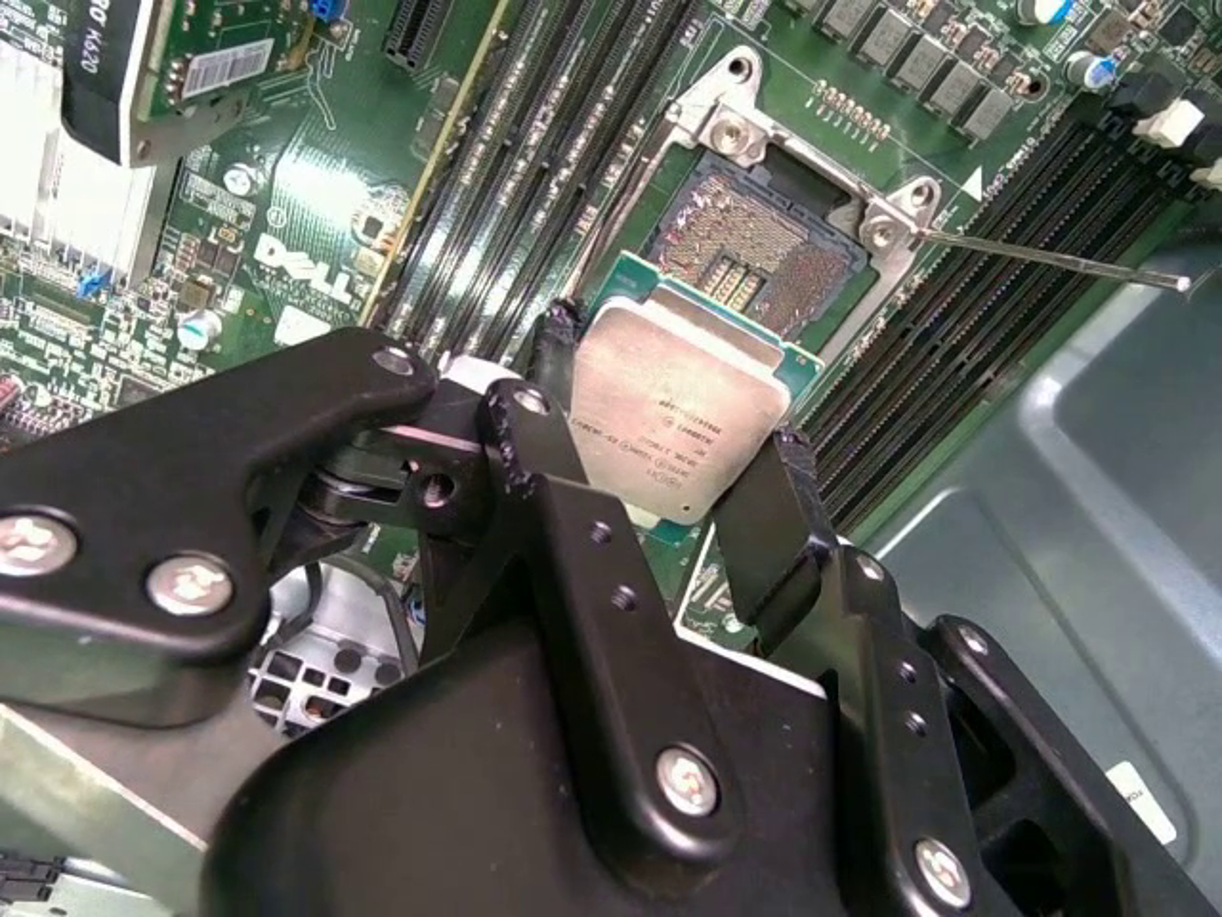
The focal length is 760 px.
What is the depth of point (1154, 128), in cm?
16.5
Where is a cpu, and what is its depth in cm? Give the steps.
Position in the image: (682, 426)
Edge pixels: (577, 350), (757, 450)
Span in pixels = √((757 - 577)² + (450 - 350)²) = 206 px
True span ≈ 4.1 cm
Distance from the camera = focal length · true span / span in pixels = 760 · 4.1 / 206 = 15.1 cm
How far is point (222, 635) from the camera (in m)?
0.06
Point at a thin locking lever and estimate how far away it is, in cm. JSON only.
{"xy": [1041, 255], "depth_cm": 15.1}
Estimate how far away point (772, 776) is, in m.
0.08
